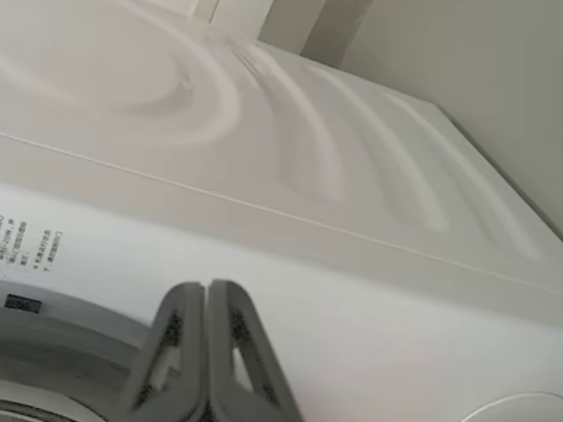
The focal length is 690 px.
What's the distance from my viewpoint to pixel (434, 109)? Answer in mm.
about 806 millimetres
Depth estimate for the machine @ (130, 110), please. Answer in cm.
about 48.5 centimetres
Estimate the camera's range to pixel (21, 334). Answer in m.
about 0.362 metres
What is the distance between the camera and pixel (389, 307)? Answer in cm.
about 44.9 centimetres
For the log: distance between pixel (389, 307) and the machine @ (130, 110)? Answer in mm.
about 225 millimetres
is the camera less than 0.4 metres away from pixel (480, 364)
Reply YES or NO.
NO
